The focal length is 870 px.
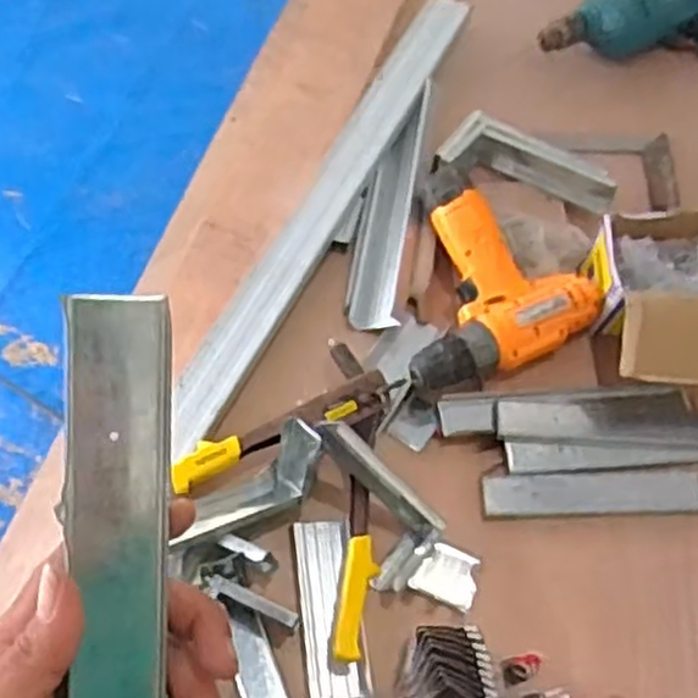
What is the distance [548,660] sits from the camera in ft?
2.338

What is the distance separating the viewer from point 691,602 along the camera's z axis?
0.757 metres

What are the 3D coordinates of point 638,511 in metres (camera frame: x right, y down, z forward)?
(0.253, 0.145, 0.790)

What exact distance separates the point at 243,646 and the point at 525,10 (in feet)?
2.642

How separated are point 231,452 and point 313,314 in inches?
7.49

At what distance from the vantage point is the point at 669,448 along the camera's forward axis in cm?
81.0

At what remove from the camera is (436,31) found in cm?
100.6

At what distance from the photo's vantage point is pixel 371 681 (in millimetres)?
687

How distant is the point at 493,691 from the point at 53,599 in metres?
0.456

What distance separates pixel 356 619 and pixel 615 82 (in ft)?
2.324

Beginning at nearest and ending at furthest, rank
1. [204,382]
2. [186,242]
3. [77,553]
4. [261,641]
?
[77,553] < [261,641] < [204,382] < [186,242]

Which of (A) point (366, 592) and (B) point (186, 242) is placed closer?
(A) point (366, 592)

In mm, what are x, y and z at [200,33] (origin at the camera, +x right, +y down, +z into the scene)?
(-340, -707, 2009)

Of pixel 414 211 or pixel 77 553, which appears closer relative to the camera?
pixel 77 553

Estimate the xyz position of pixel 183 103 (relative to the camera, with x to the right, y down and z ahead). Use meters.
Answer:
(-0.354, -0.517, 1.865)

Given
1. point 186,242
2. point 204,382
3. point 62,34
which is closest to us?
point 204,382

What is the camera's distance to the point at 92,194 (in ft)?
5.840

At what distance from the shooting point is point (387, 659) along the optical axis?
0.706 m

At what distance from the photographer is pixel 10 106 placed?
6.260 feet

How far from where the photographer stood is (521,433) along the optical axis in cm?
79.9

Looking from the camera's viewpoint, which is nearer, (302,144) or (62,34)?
(302,144)

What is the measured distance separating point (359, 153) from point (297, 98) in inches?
4.30

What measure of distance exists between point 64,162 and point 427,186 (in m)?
1.178
